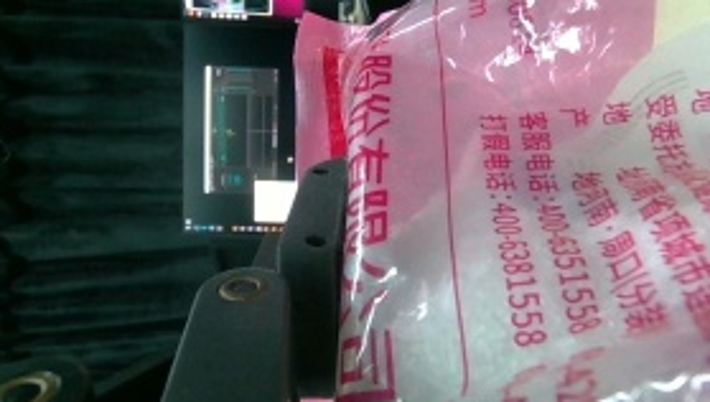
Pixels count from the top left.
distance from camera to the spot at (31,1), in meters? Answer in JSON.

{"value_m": 2.25}

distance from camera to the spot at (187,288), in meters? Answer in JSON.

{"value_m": 2.33}

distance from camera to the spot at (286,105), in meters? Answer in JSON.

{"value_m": 1.84}

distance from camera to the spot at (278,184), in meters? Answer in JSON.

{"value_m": 1.87}

